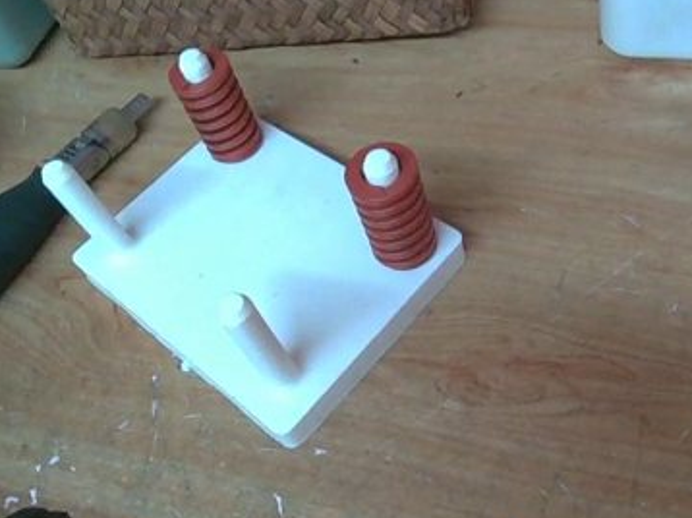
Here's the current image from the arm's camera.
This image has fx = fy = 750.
- What depth would a depth sensor at the camera report for the white peg board near (279, 277)? I need it in centimeters. Answer in JSON.
- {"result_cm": 35.0}
- How far from the camera would you say the spot at pixel (341, 140) is? I need it in centimeters. Answer in JSON.
- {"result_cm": 41.2}
- Which is further off, the spot at pixel (184, 124) or the spot at pixel (397, 495)? Answer in JSON.
- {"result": "spot at pixel (184, 124)"}
